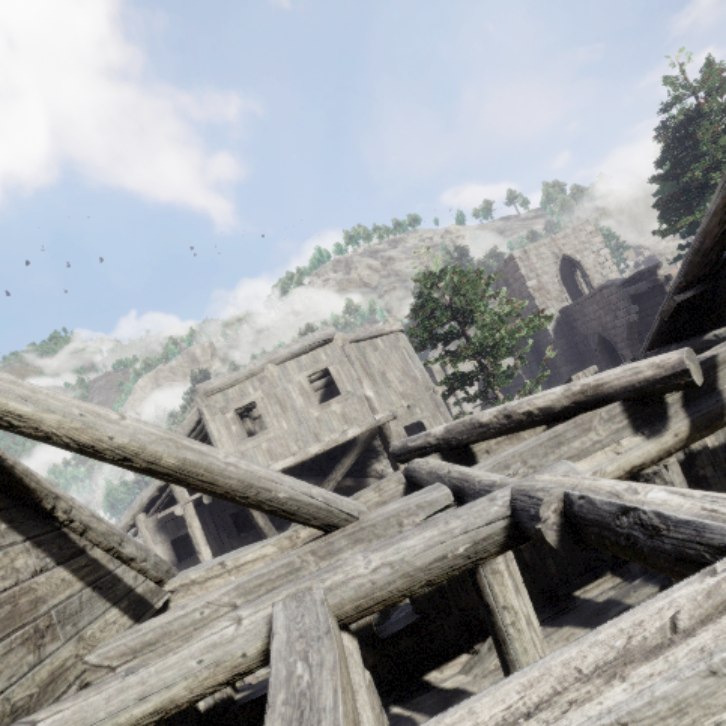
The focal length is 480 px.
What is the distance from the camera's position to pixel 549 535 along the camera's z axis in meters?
3.11

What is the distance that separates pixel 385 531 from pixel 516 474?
163 cm

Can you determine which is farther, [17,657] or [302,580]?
[17,657]

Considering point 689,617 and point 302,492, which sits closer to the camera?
point 689,617

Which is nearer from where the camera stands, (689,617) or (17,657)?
(689,617)

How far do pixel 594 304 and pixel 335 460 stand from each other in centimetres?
1886

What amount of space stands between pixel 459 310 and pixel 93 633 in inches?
642

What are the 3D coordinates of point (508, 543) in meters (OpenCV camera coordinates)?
(1.11, 1.38, 3.56)

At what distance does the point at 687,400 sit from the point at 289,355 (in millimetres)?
10459

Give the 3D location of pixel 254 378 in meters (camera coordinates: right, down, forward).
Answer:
(-3.19, 0.49, 14.16)

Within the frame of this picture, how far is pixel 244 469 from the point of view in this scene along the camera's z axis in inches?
187

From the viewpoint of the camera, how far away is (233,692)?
718cm

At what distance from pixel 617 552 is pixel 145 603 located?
5.99 meters

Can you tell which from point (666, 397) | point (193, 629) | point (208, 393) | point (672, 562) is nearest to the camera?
point (672, 562)

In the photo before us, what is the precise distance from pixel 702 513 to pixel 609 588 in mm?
6613

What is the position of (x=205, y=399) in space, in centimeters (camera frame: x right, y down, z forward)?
(-459, 109, 1390)

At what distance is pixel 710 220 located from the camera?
6616mm

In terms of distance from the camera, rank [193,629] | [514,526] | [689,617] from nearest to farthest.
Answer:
[689,617]
[514,526]
[193,629]

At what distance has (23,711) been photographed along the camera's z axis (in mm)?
3619

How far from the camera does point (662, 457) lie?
5.68 m

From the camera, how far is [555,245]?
3131cm

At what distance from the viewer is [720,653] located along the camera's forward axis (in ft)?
4.29

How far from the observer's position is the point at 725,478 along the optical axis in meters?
8.36
